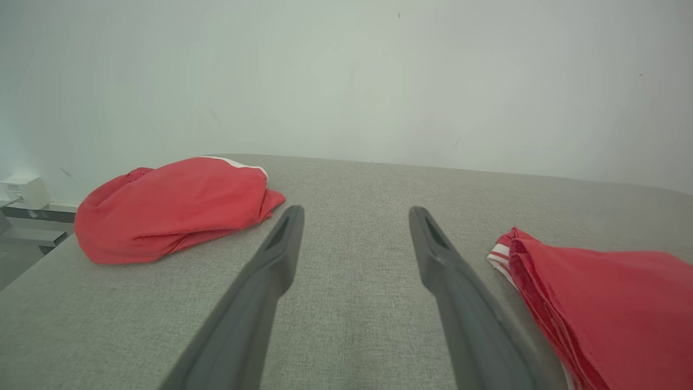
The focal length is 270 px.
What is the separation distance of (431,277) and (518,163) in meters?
0.709

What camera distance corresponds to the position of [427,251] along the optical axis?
0.083 metres

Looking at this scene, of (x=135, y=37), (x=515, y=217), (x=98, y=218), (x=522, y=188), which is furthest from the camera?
(x=135, y=37)

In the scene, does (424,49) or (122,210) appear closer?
(122,210)

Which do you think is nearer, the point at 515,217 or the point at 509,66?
the point at 515,217

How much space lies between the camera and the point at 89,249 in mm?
239

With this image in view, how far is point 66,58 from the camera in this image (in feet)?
1.821

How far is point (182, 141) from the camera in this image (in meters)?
0.642

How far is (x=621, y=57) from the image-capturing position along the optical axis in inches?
20.93

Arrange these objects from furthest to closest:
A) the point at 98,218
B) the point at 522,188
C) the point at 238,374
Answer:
the point at 522,188, the point at 98,218, the point at 238,374

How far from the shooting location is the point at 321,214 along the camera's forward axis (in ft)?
1.016

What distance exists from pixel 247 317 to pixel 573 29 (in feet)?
2.495

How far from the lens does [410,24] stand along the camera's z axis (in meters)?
0.518

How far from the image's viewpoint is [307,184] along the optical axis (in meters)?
0.372

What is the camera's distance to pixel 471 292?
2.68 inches

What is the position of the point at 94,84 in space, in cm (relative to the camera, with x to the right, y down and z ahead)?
(-57.6, -24.2, 58.1)

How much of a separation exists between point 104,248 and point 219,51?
47.1 centimetres

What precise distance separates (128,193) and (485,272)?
0.371 m

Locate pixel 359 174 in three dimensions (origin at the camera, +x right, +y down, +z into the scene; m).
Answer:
(0.023, -0.021, 0.409)

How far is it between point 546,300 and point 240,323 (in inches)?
8.87

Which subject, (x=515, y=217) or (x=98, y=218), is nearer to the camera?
(x=98, y=218)

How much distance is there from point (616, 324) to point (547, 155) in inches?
23.28

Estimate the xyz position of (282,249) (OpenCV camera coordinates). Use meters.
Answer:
(-0.019, 0.019, 0.084)
